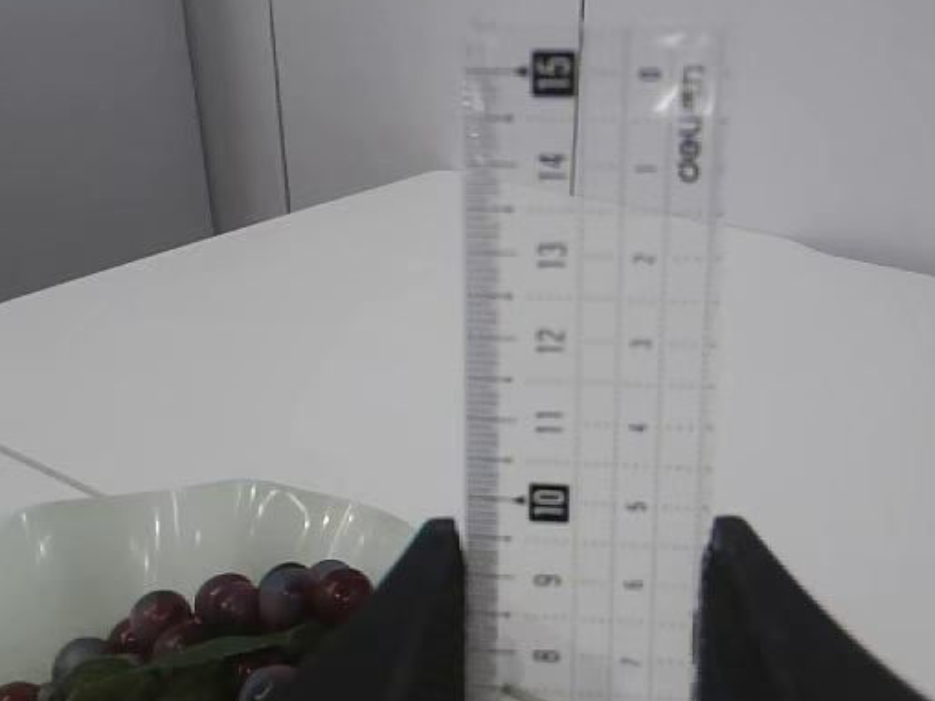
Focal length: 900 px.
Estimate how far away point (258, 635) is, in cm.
28.3
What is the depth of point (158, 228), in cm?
123.3
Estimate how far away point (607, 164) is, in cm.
10.3
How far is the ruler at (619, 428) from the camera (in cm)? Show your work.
Real span ~ 2.9 cm
Endpoints: (467, 428), (711, 428)
Span in the image = 711 - 467 = 244 px
Distance from the camera = focal length * real span / span in the image = 900 * 2.9 / 244 = 10.7 cm
